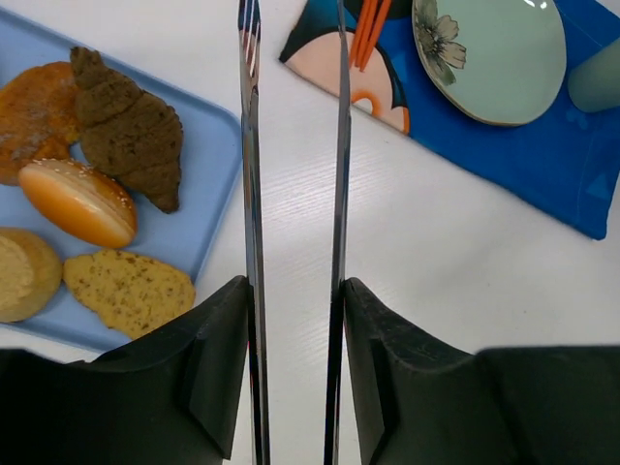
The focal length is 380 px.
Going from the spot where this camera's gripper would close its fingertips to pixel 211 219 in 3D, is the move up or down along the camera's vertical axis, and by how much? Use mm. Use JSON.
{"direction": "up", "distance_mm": 32}

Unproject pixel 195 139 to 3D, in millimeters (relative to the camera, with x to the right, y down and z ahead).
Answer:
(-101, -84, 325)

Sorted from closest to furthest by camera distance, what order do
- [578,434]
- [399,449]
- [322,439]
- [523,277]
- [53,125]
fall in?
[578,434] < [399,449] < [53,125] < [322,439] < [523,277]

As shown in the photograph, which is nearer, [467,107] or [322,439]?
[322,439]

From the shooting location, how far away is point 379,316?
97 millimetres

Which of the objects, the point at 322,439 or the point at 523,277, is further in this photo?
the point at 523,277

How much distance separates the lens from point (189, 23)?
33.0 centimetres

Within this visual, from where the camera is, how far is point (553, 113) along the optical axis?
17.40 inches

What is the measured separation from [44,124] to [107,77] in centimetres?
6.9

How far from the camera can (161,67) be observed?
32.2 centimetres

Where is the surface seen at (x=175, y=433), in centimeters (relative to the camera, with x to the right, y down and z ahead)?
(-2.5, 3.5, 6.8)

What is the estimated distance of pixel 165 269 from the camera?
28.8 centimetres

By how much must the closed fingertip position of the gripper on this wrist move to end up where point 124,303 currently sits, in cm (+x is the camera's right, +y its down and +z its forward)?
(-13.6, 3.3, 13.4)

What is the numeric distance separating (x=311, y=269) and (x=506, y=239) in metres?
0.23

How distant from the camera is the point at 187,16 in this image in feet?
1.08

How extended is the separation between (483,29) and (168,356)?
0.48 m

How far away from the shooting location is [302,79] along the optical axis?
35.8cm

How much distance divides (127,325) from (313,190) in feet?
0.63

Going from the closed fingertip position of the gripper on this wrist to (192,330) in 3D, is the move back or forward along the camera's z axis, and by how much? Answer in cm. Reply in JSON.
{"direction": "back", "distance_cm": 6.1}

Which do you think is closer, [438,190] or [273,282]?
[273,282]

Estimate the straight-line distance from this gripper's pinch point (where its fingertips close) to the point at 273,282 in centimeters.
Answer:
19.3

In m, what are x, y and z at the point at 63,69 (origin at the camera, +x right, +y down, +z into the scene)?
(-0.190, -0.128, 0.285)

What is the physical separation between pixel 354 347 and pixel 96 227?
226mm

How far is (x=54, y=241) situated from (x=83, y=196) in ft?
0.21

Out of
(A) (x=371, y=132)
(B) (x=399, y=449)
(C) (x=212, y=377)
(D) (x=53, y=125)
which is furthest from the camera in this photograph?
(A) (x=371, y=132)

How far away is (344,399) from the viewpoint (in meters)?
0.35

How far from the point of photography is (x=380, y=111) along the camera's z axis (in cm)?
37.5
